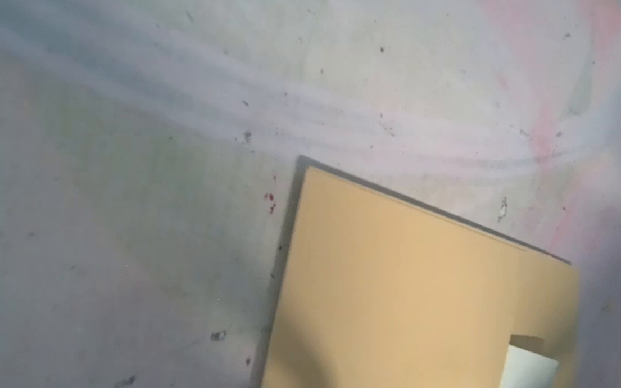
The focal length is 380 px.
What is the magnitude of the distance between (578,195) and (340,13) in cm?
12.4

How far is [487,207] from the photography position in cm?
13.6

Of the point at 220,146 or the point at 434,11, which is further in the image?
the point at 434,11

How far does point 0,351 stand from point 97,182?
37mm

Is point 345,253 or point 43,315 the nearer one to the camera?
point 43,315

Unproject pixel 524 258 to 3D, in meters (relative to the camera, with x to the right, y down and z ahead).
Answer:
(0.081, 0.024, 0.144)

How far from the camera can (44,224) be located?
75 mm

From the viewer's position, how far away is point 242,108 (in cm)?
9.6

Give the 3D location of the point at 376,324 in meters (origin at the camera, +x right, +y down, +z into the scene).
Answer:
(0.020, 0.037, 0.111)

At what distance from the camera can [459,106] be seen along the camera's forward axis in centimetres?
13.1

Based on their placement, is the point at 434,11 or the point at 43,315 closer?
the point at 43,315

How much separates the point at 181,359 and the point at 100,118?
5.3 centimetres

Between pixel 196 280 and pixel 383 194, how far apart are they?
59 mm

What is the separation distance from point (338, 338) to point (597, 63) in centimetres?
15.5

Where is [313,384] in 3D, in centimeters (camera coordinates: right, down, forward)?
(0.1, 5.0, 10.0)

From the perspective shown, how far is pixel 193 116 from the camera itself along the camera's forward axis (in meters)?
0.091

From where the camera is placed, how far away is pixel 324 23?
10.9 cm

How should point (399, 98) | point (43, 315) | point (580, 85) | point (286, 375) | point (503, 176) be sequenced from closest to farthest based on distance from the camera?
1. point (43, 315)
2. point (286, 375)
3. point (399, 98)
4. point (503, 176)
5. point (580, 85)

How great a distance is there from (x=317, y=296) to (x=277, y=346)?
0.055 feet

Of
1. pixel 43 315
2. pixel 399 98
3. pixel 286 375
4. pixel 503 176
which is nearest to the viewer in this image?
pixel 43 315

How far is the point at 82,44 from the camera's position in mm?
81

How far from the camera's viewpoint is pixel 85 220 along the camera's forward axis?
7.8 centimetres

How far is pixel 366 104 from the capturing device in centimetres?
11.4
